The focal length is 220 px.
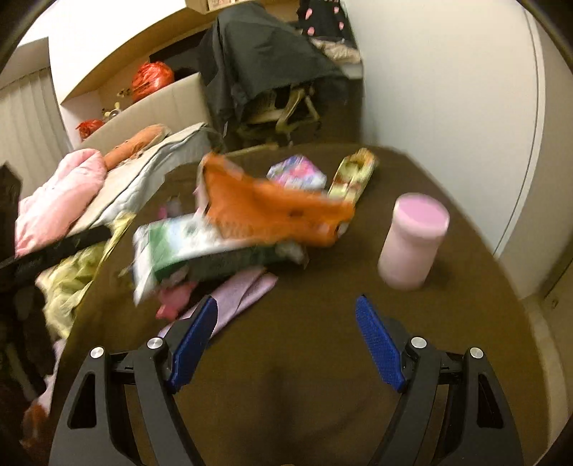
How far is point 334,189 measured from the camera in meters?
0.282

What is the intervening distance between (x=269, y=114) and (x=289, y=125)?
11.6 centimetres

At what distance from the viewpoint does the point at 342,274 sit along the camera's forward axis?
0.203m

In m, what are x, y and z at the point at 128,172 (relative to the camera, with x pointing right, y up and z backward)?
(-0.603, 0.261, -0.663)

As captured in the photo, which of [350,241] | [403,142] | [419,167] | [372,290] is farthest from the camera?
[403,142]

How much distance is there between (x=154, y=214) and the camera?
323 mm

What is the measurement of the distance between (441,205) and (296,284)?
247 mm

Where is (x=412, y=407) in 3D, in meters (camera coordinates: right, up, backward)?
(0.035, -0.046, -0.041)

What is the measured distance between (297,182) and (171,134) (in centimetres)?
125.5

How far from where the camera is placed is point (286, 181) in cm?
30.5

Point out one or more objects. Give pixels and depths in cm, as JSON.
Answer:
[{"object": "orange bag", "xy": [265, 208], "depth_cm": 16.7}, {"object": "lilac wrapper", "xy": [243, 290], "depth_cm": 19.0}, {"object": "pink cup", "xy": [411, 240], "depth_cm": 15.1}, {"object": "white-green pack", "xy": [193, 247], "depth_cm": 17.6}]

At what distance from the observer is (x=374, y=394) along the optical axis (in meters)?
0.119

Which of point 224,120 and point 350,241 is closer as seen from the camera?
point 350,241

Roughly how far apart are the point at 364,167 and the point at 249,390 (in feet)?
1.032

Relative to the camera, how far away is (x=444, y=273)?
0.183 m

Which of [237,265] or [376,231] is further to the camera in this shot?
[376,231]

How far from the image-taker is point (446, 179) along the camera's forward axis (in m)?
0.520

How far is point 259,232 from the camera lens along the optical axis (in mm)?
181
